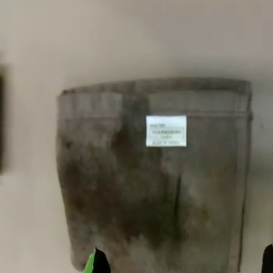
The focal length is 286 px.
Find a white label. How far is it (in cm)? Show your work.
Location: (165, 130)
Edges: (146, 131), (186, 131)
Apparent size = 186 - 146 = 40 px
Physical size ~ 3.1 cm
Distance from the camera = focal length * physical size / apparent size = 286 * 3.1 / 40 = 22.2 cm
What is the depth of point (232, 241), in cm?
22.0
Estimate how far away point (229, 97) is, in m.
0.202
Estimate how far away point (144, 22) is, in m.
0.212
